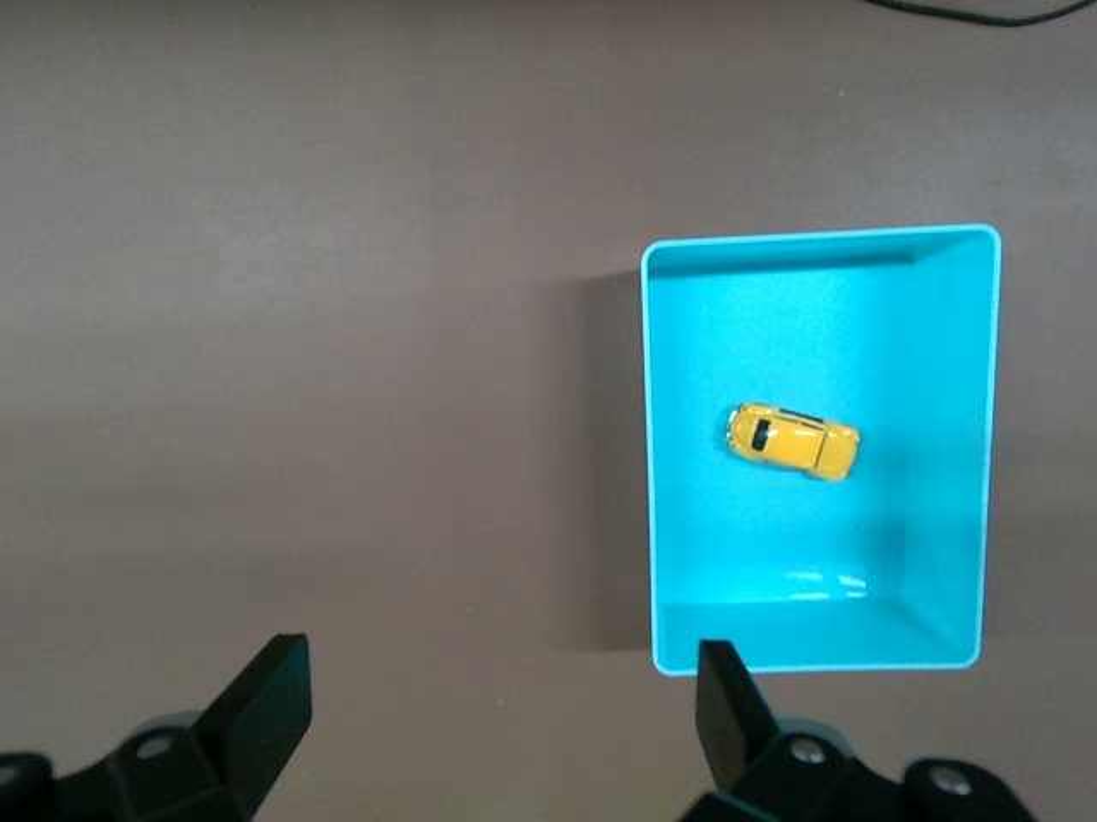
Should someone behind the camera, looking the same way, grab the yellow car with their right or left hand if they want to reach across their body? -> Left.
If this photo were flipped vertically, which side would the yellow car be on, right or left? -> Right.
